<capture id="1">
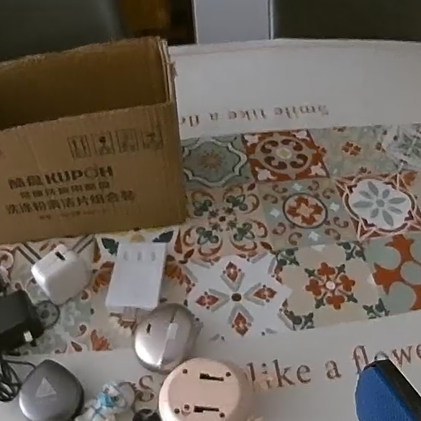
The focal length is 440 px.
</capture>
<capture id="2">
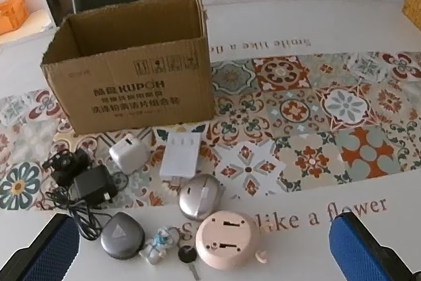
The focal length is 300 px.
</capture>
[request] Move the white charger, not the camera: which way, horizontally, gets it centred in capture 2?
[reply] right
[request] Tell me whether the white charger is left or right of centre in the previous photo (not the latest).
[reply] left
